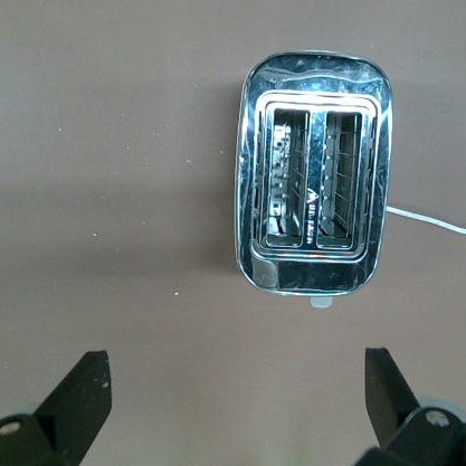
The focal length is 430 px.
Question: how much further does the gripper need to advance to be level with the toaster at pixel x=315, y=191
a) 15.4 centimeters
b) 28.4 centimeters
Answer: b)

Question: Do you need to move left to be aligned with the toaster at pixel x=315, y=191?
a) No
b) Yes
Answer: a)

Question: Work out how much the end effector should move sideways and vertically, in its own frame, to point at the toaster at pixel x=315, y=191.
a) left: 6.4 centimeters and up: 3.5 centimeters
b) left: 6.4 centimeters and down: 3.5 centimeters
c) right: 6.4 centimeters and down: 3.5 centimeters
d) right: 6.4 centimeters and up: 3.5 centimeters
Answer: d)

